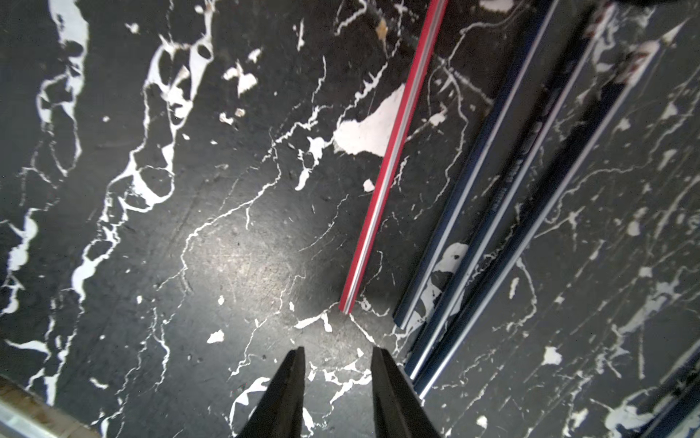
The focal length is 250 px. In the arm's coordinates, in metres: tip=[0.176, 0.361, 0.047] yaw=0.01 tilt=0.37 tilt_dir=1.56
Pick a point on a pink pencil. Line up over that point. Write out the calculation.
Pink pencil: pixel (390, 162)
Going straight down, the gripper lands at: (341, 319)
Offset right in the picture ≈ 0.023 m
Offset up in the picture ≈ 0.075 m
Picture right, in the arm's axes = (cos(yaw), sin(yaw)) = (cos(0.01), sin(0.01)) = (1.000, 0.010)
Picture up, in the arm's axes = (-sin(yaw), cos(yaw)) = (-0.010, 1.000)
Move = offset right × picture right + offset up × picture up = 0.023 × (1.000, 0.010) + 0.075 × (-0.010, 1.000) = (0.022, 0.075) m
Goal = tip + move = (0.176, 0.361) + (0.022, 0.075) = (0.198, 0.436) m
Distance to move = √(0.022² + 0.075²) = 0.078 m
Lined up already (within 0.02 m)? 0.078 ≥ 0.02, so no
